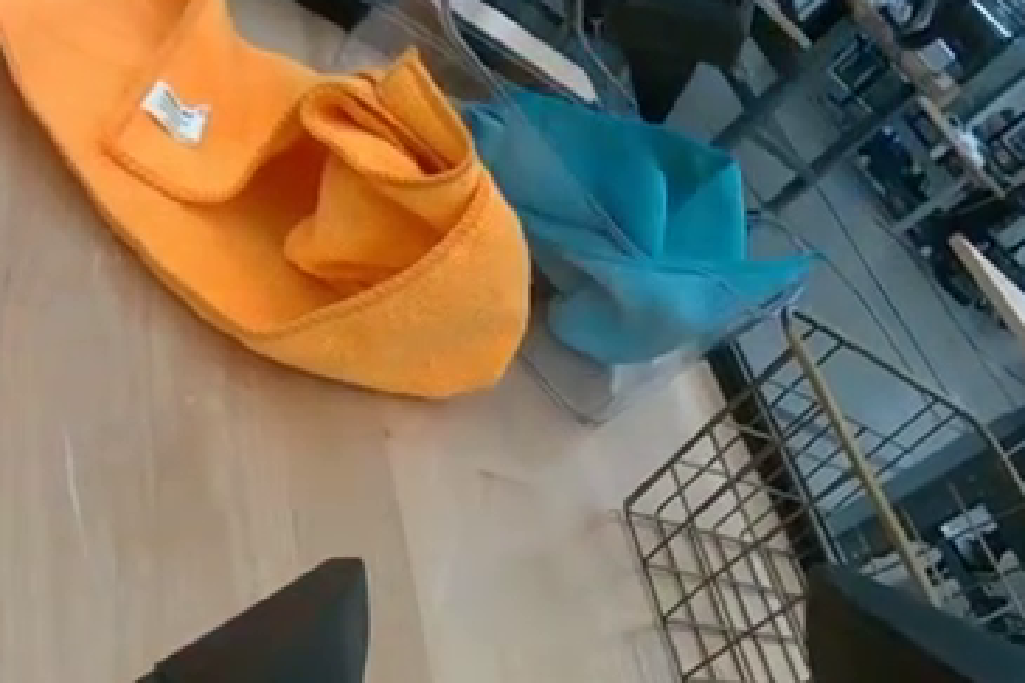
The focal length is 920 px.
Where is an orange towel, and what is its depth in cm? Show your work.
Pixel: (290, 186)
Endpoints: (152, 267), (342, 76)
Apparent size = √((342 − 152)² + (267 − 76)²) = 269 px
True size ≈ 9.6 cm
Depth = focal length × true size / apparent size = 920 × 9.6 / 269 = 32.8 cm
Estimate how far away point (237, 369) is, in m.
0.319
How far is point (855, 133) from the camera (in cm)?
410.4
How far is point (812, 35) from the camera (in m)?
3.500
